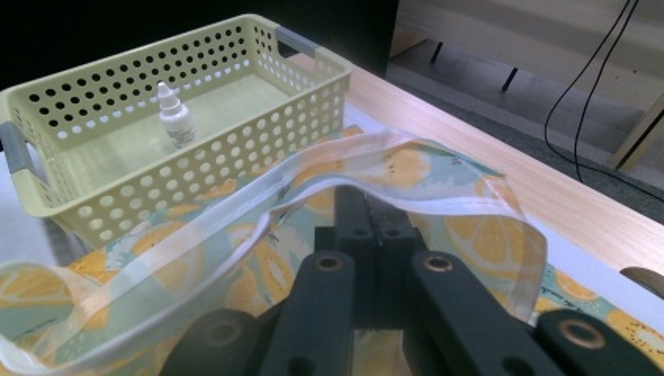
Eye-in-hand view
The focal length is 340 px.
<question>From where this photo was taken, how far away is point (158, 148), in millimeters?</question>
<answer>Its depth is about 393 millimetres.</answer>
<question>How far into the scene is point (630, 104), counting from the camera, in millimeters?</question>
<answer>It's roughly 1115 millimetres from the lens.</answer>
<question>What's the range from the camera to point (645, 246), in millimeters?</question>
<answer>Roughly 304 millimetres.</answer>
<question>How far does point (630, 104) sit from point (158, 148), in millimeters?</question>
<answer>The distance is about 1407 millimetres.</answer>
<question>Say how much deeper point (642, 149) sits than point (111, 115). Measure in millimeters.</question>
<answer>Roughly 761 millimetres farther from the camera.</answer>
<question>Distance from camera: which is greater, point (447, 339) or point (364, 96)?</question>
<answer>Probably point (364, 96).</answer>
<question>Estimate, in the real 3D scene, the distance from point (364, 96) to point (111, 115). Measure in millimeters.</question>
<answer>That's roughly 321 millimetres.</answer>
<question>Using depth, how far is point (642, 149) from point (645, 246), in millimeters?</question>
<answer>Close to 1180 millimetres.</answer>
